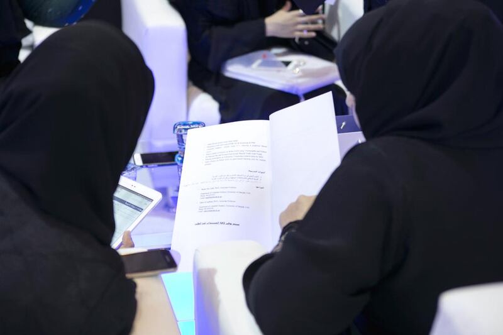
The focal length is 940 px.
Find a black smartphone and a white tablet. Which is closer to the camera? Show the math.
Black smartphone: at (148, 263), depth ≈ 165.3 cm
White tablet: at (131, 206), depth ≈ 189.2 cm
Depths: 165.3 < 189.2
Answer: black smartphone
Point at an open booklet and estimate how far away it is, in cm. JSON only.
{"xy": [252, 175], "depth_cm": 189.3}
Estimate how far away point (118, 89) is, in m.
1.523
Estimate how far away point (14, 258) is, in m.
1.430
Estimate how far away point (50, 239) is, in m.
1.439
